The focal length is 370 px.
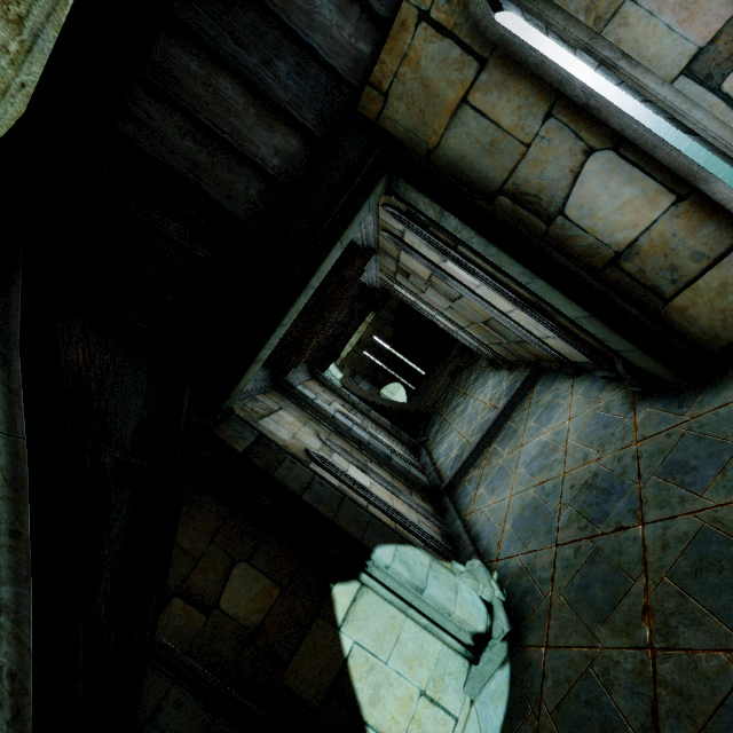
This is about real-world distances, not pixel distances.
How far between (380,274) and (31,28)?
8.08 meters

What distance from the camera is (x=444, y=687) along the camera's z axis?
3.43 m

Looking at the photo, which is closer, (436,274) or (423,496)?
(436,274)

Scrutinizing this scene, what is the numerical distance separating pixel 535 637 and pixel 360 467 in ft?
9.84

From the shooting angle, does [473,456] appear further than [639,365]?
Yes

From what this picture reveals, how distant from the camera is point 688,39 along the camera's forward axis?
249cm

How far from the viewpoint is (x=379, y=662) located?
3.37 meters

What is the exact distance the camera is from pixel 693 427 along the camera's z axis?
325 cm

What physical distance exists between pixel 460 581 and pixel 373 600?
3.51 ft

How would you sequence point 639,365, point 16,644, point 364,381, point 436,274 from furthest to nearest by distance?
point 364,381 > point 436,274 > point 639,365 > point 16,644

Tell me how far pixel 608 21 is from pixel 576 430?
159 inches

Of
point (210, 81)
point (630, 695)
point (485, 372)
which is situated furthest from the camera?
point (485, 372)

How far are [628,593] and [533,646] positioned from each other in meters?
1.01

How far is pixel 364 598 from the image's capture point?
3543 millimetres

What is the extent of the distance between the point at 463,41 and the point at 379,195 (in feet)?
4.47

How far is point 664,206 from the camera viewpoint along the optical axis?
2986mm

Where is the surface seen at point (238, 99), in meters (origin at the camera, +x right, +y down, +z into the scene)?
(-0.74, -1.55, 2.12)

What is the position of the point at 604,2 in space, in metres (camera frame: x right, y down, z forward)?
(1.66, -2.54, 2.56)

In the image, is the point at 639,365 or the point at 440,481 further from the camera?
the point at 440,481

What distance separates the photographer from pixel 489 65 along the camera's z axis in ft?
9.72

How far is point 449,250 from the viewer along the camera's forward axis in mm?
4582

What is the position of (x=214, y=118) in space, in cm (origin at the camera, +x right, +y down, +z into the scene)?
(-85, -139, 206)

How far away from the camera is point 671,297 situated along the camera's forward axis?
3242 millimetres
